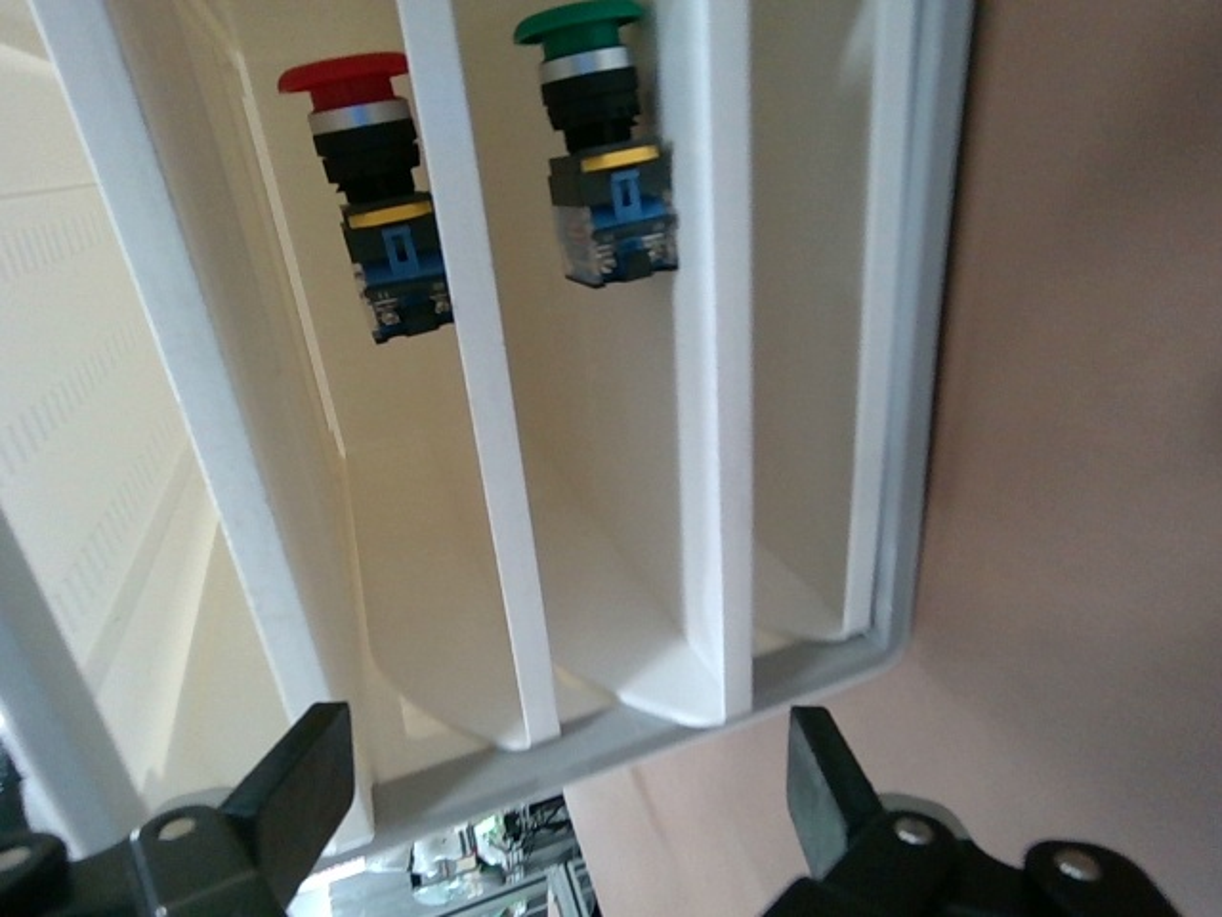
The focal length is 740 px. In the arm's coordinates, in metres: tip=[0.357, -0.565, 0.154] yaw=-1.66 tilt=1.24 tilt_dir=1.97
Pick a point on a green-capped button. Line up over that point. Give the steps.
Green-capped button: pixel (566, 29)
Going straight down, the gripper lands at: (1095, 568)
Offset right in the picture ~ -0.122 m
Offset up in the picture ~ 0.137 m
Picture right, in the arm's axes = (cos(yaw), sin(yaw)) = (cos(-1.66), sin(-1.66)) = (-0.089, -0.996)
Picture up, in the arm's axes = (-sin(yaw), cos(yaw)) = (0.996, -0.089)
Move = offset right * picture right + offset up * picture up = -0.122 * (-0.089, -0.996) + 0.137 * (0.996, -0.089) = (0.147, 0.109) m
New position = tip + move = (0.357, -0.565) + (0.147, 0.109) = (0.504, -0.456) m
Distance to move = sqrt(0.147**2 + 0.109**2) = 0.183 m
Lined up to begin with (within 0.02 m)? 0.183 >= 0.02, so no
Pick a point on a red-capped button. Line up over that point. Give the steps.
Red-capped button: pixel (358, 77)
Going straight down, the gripper lands at: (1095, 568)
Offset right in the picture ~ -0.130 m
Offset up in the picture ~ 0.127 m
Picture right, in the arm's axes = (cos(yaw), sin(yaw)) = (cos(-1.66), sin(-1.66)) = (-0.089, -0.996)
Picture up, in the arm's axes = (-sin(yaw), cos(yaw)) = (0.996, -0.089)
Move = offset right * picture right + offset up * picture up = -0.130 * (-0.089, -0.996) + 0.127 * (0.996, -0.089) = (0.138, 0.118) m
New position = tip + move = (0.357, -0.565) + (0.138, 0.118) = (0.495, -0.447) m
Distance to move = sqrt(0.138**2 + 0.118**2) = 0.182 m
Lined up to begin with (within 0.02 m)? 0.182 >= 0.02, so no
